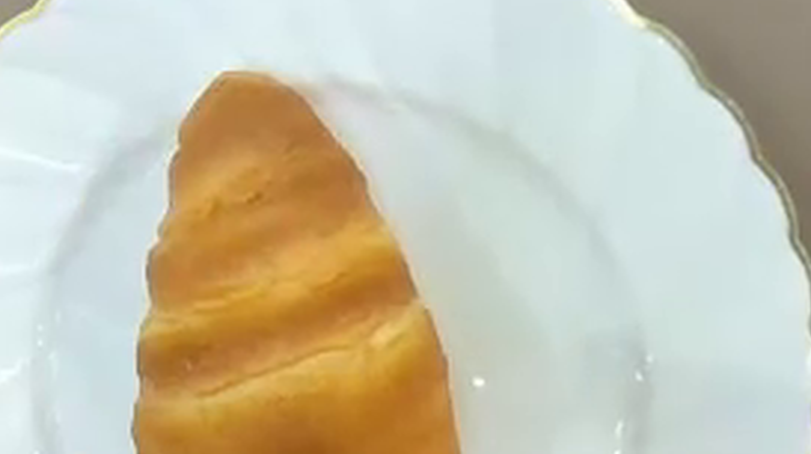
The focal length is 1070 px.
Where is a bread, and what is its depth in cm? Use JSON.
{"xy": [292, 422], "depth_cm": 20.1}
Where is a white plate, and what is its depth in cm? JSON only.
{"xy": [589, 215], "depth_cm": 22.5}
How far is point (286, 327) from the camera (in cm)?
20.6
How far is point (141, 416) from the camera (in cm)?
21.9
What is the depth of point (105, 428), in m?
0.257
